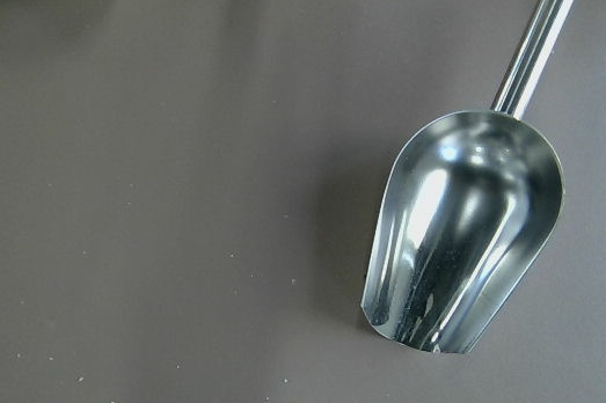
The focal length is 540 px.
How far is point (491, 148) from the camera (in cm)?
30.7
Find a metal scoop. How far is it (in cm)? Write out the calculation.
Position in the image: (474, 198)
Opposite edges: (422, 129), (560, 175)
Size in the image = sqrt((560 - 422)^2 + (175 - 129)^2) = 145 px
True size: about 7.8 cm
Depth = focal length * true size / size in the image = 540 * 7.8 / 145 = 29.0 cm
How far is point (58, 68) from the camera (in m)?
0.366
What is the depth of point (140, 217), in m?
0.354
